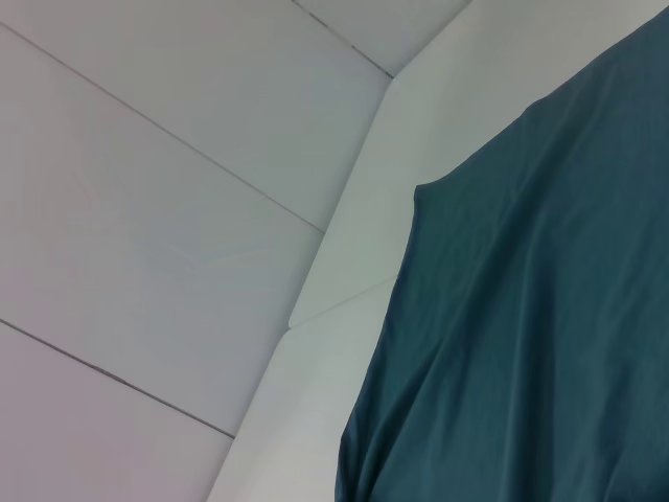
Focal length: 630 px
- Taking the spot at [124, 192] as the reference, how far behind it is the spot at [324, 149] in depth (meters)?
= 0.210
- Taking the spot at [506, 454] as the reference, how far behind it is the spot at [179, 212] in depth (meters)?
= 0.641
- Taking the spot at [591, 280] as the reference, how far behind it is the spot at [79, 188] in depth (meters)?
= 0.535
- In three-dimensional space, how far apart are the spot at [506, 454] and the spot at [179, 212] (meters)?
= 0.764
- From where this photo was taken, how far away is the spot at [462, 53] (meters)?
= 1.007
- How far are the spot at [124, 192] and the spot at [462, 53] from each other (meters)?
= 0.577
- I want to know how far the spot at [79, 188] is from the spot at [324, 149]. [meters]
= 0.452
